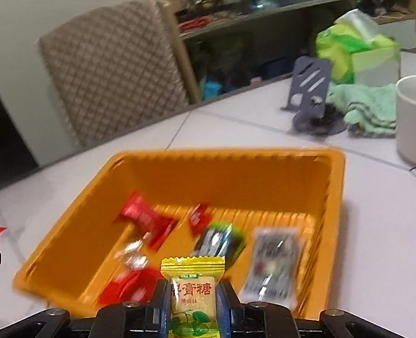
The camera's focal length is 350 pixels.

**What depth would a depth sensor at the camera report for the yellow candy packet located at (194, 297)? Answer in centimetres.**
13.0 cm

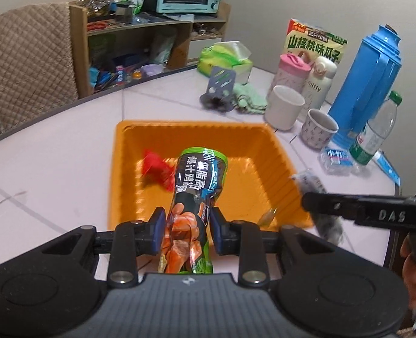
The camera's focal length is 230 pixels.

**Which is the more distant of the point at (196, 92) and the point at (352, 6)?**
The point at (352, 6)

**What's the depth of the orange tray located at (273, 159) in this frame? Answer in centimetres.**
38.5 cm

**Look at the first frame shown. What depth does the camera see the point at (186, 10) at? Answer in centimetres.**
113.4 cm

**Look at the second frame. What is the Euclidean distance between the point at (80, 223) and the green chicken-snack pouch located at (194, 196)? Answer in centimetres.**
22.3 cm

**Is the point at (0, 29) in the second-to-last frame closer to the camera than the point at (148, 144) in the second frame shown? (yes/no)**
No

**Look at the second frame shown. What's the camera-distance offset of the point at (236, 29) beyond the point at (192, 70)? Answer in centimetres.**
53.3 cm

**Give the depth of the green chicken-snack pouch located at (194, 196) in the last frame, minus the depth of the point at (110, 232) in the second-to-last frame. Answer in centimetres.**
-23.5 cm

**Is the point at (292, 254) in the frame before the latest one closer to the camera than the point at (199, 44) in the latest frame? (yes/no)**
Yes

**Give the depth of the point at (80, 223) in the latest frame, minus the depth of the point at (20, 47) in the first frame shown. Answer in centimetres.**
-91.8 cm

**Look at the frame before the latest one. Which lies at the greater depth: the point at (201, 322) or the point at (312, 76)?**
The point at (312, 76)

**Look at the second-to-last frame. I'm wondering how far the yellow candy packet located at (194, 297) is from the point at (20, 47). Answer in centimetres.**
141.9 cm

